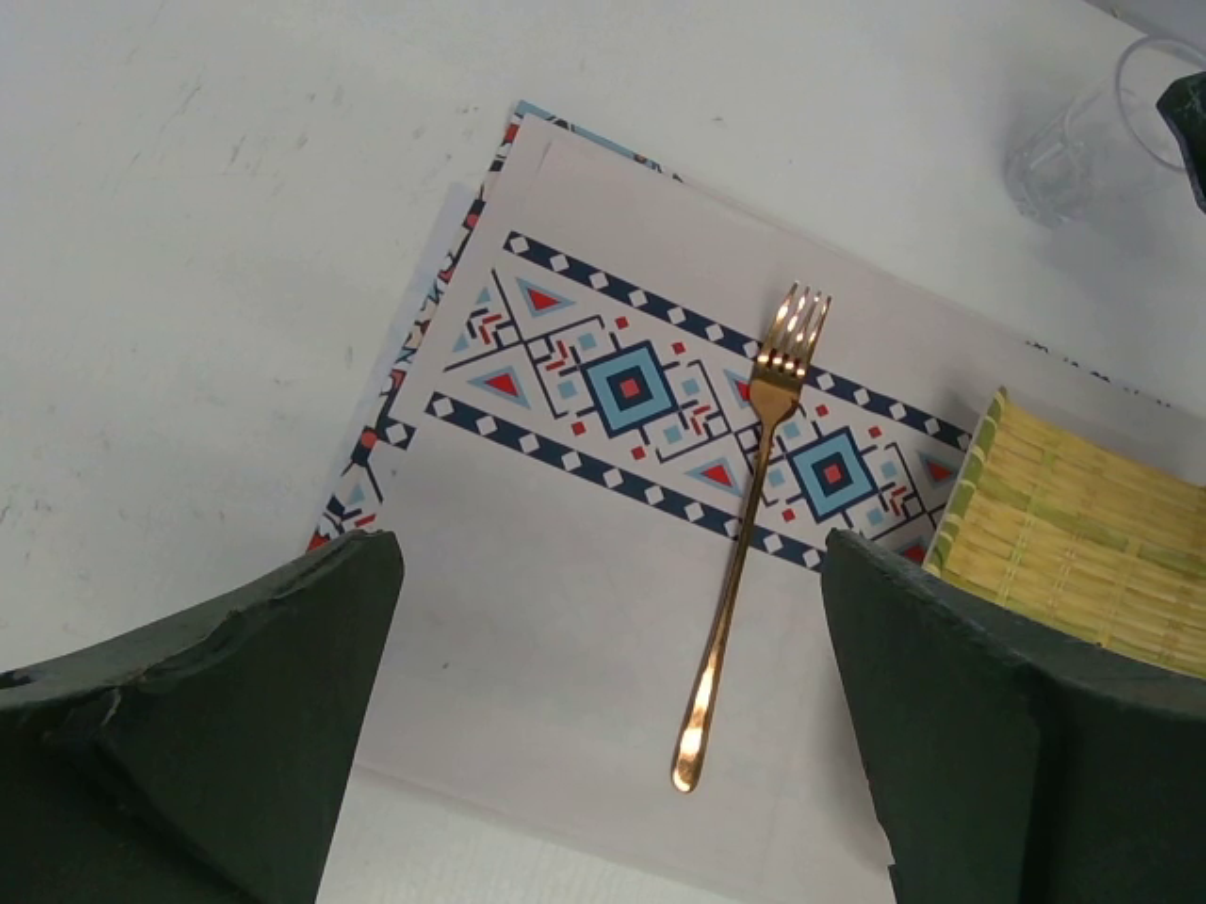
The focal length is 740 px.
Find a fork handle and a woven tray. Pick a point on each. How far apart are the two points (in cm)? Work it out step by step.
Fork handle: at (698, 724), depth ≈ 29.1 cm
Woven tray: at (1065, 532), depth ≈ 32.1 cm
Gap in the image plane ≈ 18.0 cm
Depth gap = 32.1 − 29.1 = 3.0 cm
Distance = √(gap in the image plane² + depth gap²) = √(18.0² + 3.0²) = 18.2 cm
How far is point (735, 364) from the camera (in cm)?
32.4
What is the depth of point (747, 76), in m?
0.355
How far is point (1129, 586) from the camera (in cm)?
32.4
